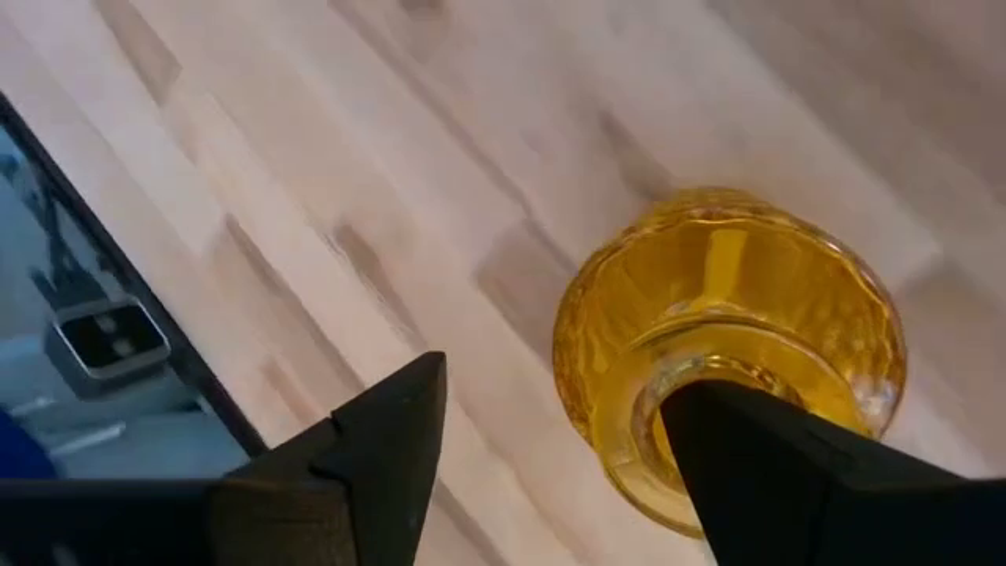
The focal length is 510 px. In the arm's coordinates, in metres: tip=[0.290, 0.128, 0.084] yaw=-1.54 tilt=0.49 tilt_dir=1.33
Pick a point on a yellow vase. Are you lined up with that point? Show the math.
Yellow vase: at (725, 293)
Going straight down, the gripper lands at: (571, 360)
Offset right in the picture ≈ 0.030 m
Offset up in the picture ≈ 0.017 m
Picture right, in the arm's axes = (cos(yaw), sin(yaw)) = (cos(-1.54), sin(-1.54)) = (0.031, -1.000)
Picture up, in the arm's axes = (-sin(yaw), cos(yaw)) = (1.000, 0.031)
Move = offset right × picture right + offset up × picture up = 0.030 × (0.031, -1.000) + 0.017 × (1.000, 0.031) = (0.018, -0.029) m
Goal = tip + move = (0.290, 0.128) + (0.018, -0.029) = (0.308, 0.099) m
Length of the move = √(0.018² + (-0.029)²) = 0.034 m
Lined up (within 0.02 m)? 0.034 ≥ 0.02, so no
